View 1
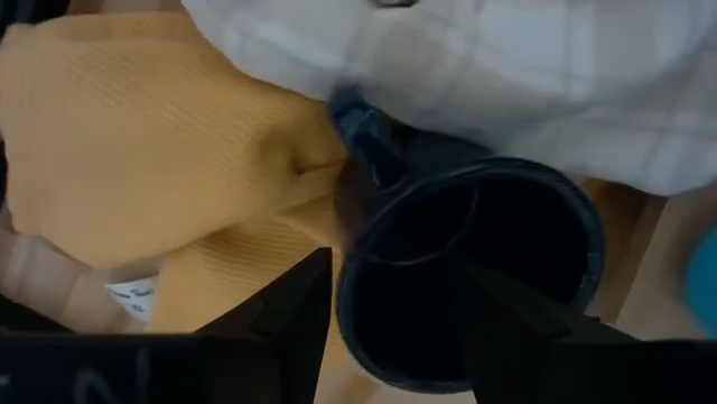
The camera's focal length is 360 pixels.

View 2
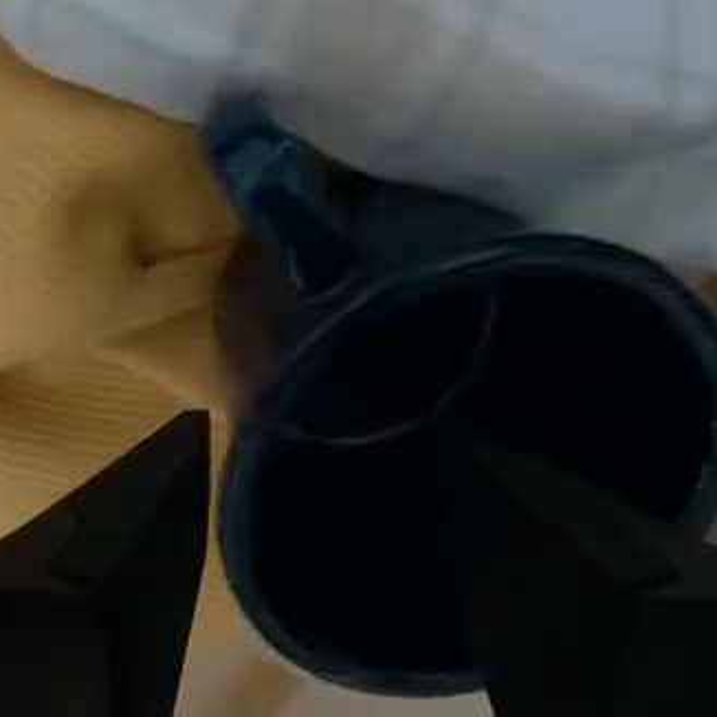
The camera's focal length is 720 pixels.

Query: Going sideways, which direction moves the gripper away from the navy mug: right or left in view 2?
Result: left
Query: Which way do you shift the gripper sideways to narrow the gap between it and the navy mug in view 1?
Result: right
